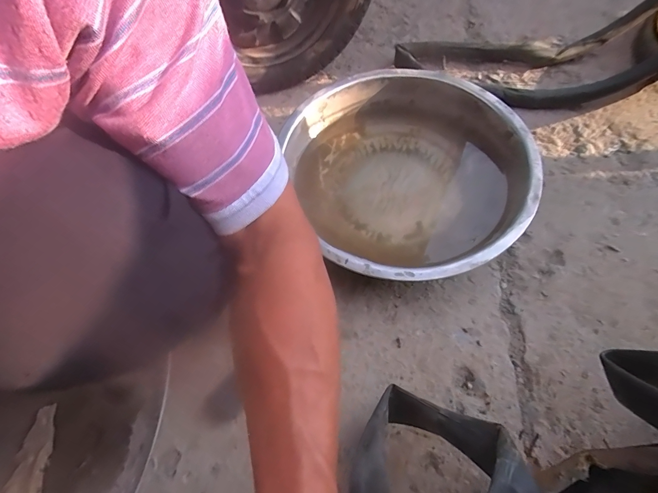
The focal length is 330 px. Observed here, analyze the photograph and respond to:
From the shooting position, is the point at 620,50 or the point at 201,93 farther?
the point at 620,50

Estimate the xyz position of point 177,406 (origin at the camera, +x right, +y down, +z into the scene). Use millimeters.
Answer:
(-202, 214, 442)

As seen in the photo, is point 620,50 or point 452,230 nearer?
point 452,230

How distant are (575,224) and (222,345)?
56.4cm

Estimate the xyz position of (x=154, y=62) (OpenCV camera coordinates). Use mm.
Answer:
(-91, -96, 174)

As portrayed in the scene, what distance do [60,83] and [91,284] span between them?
97 millimetres

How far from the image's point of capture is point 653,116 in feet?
1.99

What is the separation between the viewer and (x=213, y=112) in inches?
7.66

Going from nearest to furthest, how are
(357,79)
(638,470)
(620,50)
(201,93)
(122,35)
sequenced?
(122,35)
(201,93)
(638,470)
(357,79)
(620,50)

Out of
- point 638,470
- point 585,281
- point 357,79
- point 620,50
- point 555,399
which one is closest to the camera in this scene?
point 638,470

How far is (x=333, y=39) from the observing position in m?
0.65

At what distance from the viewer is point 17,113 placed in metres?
0.16

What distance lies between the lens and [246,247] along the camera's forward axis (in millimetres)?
254

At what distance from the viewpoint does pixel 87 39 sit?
0.498 ft

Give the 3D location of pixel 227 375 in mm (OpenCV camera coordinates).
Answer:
(-137, 174, 450)

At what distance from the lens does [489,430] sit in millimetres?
287

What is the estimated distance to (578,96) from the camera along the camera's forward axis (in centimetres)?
61.4

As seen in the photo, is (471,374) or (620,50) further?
(620,50)

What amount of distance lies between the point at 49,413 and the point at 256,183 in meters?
0.48

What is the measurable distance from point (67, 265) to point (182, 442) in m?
0.38

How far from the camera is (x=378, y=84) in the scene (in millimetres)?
570

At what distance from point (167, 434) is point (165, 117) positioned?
1.365 feet

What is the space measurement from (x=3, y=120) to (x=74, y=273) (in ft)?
0.26
